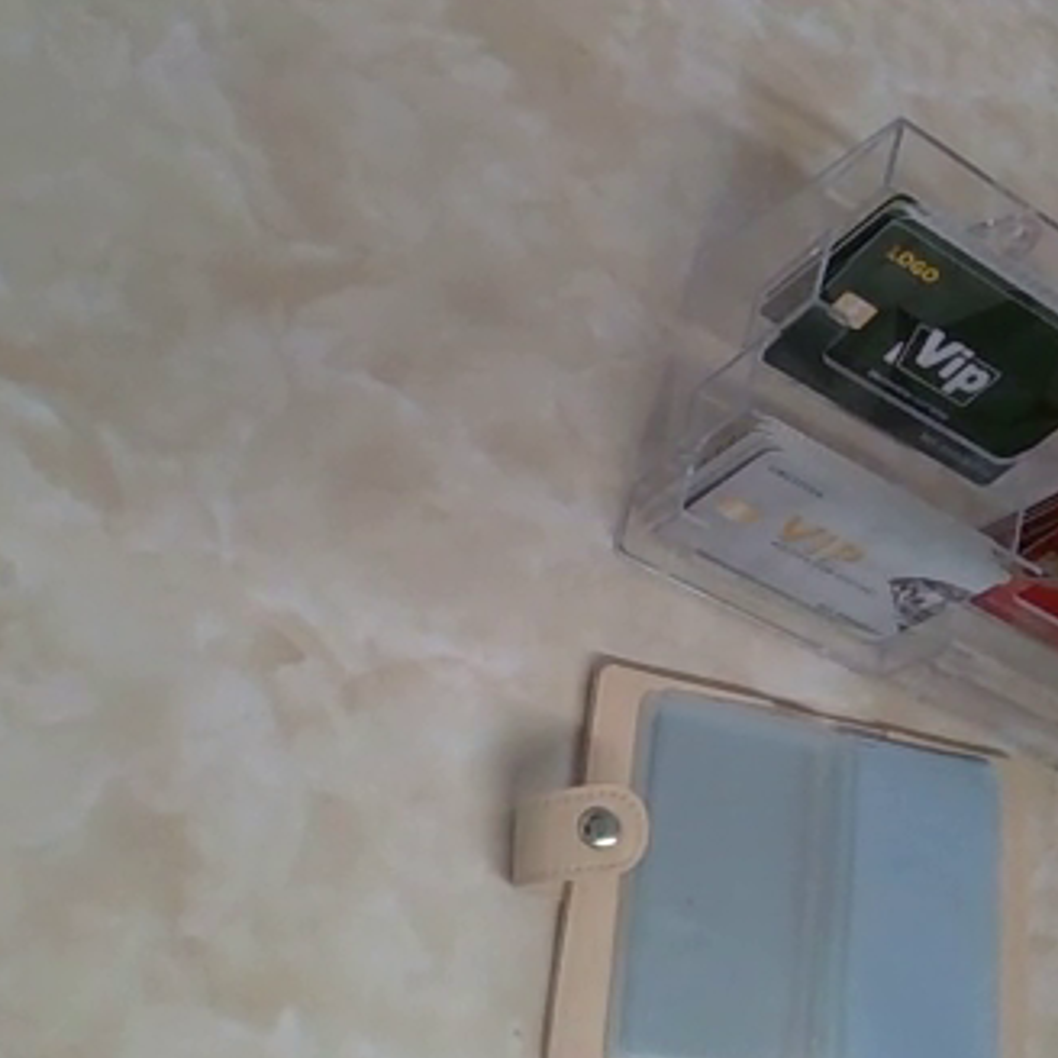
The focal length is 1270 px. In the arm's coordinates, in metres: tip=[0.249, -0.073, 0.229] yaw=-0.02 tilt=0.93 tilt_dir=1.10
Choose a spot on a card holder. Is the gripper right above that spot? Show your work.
Card holder: pixel (791, 878)
Where the gripper would land: (73, 910)
Offset right in the picture ≈ 0.187 m
Offset up in the picture ≈ 0.011 m
Picture right, in the arm's axes = (cos(yaw), sin(yaw)) = (cos(-0.02), sin(-0.02)) = (1.000, -0.020)
Picture up, in the arm's axes = (-sin(yaw), cos(yaw)) = (0.020, 1.000)
Move = offset right * picture right + offset up * picture up = 0.187 * (1.000, -0.020) + 0.011 * (0.020, 1.000) = (0.187, 0.007) m
New position = tip + move = (0.249, -0.073) + (0.187, 0.007) = (0.436, -0.066) m
Distance to move = sqrt(0.187^2 + 0.007^2) = 0.187 m
Lined up (within 0.02 m)? 0.187 >= 0.02, so no
